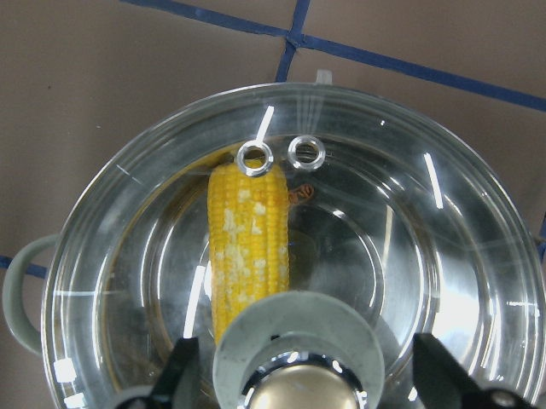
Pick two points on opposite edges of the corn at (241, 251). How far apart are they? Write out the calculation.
Real size ≈ 4.7 cm
Opposite edges: (210, 253), (287, 250)
Size in the image = √((287 − 210)² + (253 − 250)²) = 77 px
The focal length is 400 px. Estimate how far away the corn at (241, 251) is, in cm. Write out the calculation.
Distance from the camera = focal length × real size / size in the image = 400 × 4.7 / 77 = 24.4 cm
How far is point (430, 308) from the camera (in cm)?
26.4
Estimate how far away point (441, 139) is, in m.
0.190
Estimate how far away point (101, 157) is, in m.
0.329
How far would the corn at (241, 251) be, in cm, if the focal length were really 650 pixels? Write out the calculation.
Distance from the camera = focal length × real size / size in the image = 650 × 4.7 / 77 = 39.7 cm
